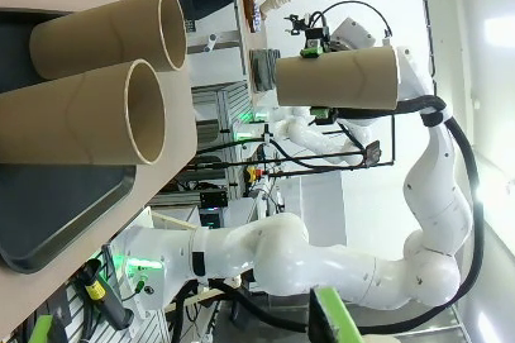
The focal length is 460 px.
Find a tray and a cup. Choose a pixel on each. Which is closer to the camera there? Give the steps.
Tray: pixel (36, 208), depth ≈ 47.9 cm
Cup: pixel (139, 27), depth ≈ 42.4 cm
Depths: 42.4 < 47.9
Closer: cup
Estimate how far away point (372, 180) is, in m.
3.435
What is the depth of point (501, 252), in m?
2.959
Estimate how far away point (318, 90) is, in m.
0.581
